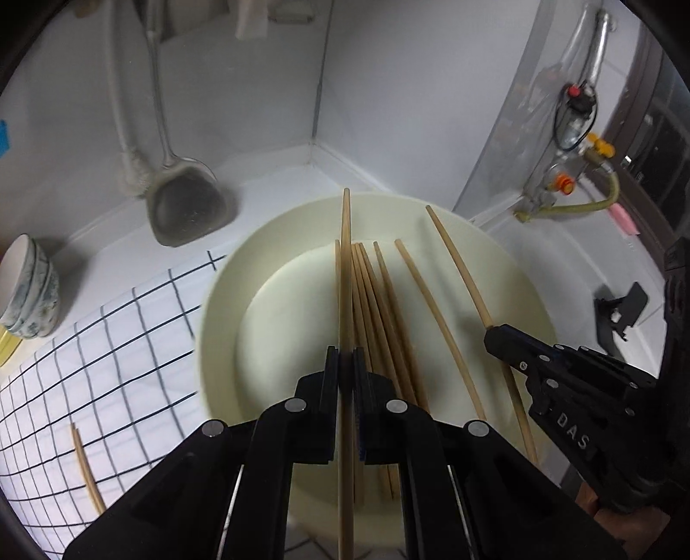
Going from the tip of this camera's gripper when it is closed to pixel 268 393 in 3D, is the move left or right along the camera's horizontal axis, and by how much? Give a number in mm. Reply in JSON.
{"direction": "left", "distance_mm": 56}

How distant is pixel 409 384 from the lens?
195 millimetres

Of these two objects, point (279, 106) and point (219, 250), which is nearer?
point (219, 250)

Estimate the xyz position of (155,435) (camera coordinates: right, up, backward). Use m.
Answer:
(-0.162, -0.127, -0.157)

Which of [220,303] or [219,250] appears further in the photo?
[219,250]

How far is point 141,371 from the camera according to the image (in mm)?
184

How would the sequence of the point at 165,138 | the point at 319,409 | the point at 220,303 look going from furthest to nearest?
the point at 165,138
the point at 220,303
the point at 319,409

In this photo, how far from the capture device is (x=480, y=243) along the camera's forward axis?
246mm

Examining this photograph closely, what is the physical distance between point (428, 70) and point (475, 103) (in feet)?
0.201

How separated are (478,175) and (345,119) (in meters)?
0.200

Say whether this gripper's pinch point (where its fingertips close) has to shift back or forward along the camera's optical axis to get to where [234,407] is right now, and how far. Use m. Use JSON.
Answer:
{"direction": "forward", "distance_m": 0.025}

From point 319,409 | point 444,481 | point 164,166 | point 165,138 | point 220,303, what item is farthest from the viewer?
point 164,166

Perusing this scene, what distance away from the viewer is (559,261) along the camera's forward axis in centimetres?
38.3

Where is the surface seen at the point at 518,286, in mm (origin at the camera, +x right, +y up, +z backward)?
(173, 2, -223)

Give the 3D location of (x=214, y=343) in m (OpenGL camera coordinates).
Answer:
(-0.086, -0.037, -0.158)

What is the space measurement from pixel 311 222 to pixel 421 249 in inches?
4.89

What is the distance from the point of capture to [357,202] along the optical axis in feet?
0.806

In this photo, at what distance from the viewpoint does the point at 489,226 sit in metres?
0.362

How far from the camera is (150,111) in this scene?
0.617ft

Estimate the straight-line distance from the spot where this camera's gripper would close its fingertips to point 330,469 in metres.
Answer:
0.099

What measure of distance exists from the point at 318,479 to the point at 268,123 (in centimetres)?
41.6

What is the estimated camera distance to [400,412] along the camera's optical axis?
0.242 feet

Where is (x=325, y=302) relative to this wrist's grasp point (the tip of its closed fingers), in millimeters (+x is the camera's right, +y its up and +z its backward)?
(-16, 22, -102)

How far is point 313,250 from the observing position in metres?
0.260

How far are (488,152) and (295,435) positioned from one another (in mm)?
267

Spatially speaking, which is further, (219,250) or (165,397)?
(219,250)

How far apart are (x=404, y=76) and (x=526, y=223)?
0.384m
